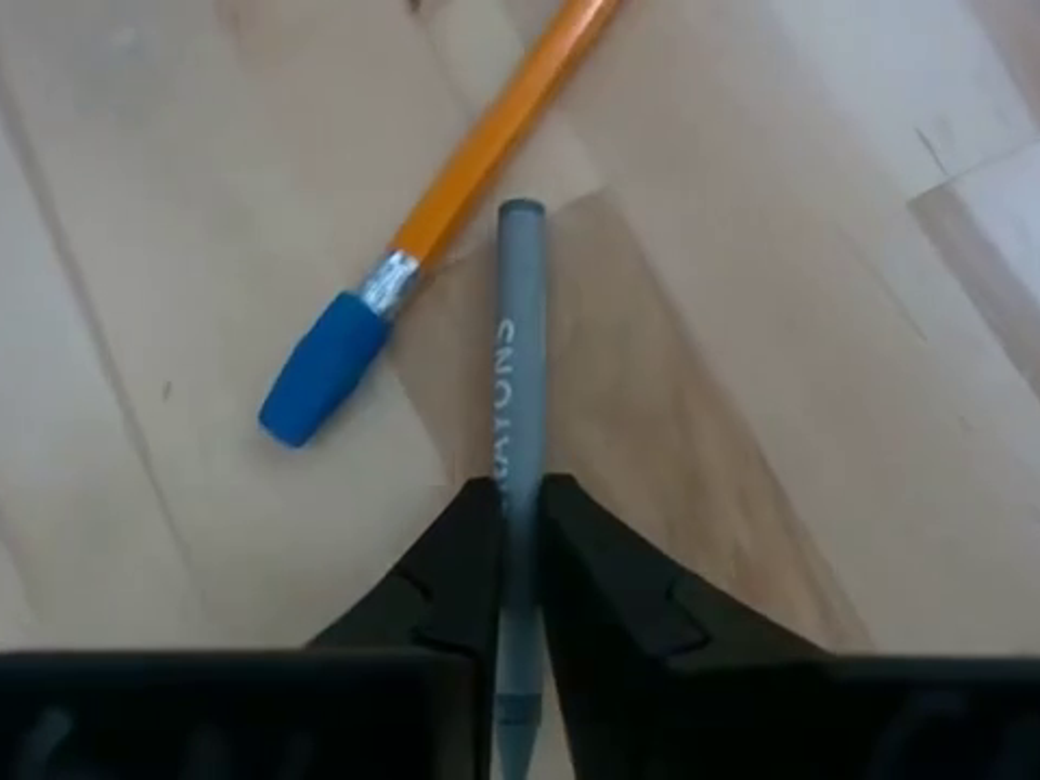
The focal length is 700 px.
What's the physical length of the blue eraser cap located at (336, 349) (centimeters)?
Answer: 1.9 cm.
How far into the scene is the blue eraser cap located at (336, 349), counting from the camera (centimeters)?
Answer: 8.2 cm.
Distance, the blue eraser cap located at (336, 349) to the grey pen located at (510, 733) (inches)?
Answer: 1.9 in.
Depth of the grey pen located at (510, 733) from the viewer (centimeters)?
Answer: 8.2 cm.
